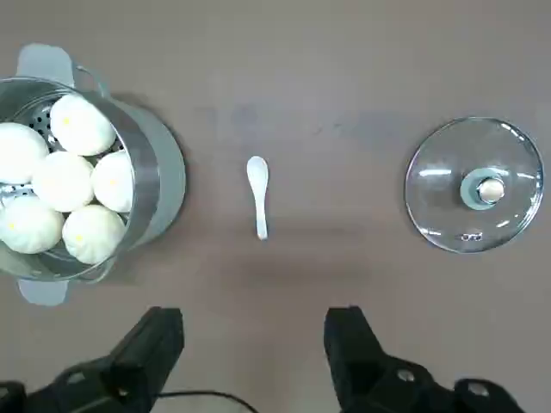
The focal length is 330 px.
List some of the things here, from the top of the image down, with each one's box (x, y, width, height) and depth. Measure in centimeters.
1. white steamed bun: [50, 95, 65, 62]; 40.4 cm
2. glass pot lid: [405, 118, 139, 135]; 51.6 cm
3. white steamed bun: [0, 122, 49, 62]; 41.8 cm
4. white steamed bun: [32, 151, 62, 62]; 41.8 cm
5. white steamed bun: [92, 151, 41, 62]; 41.3 cm
6. white spoon: [246, 156, 23, 84]; 57.9 cm
7. white steamed bun: [0, 195, 64, 59]; 42.4 cm
8. white steamed bun: [62, 205, 63, 59]; 42.5 cm

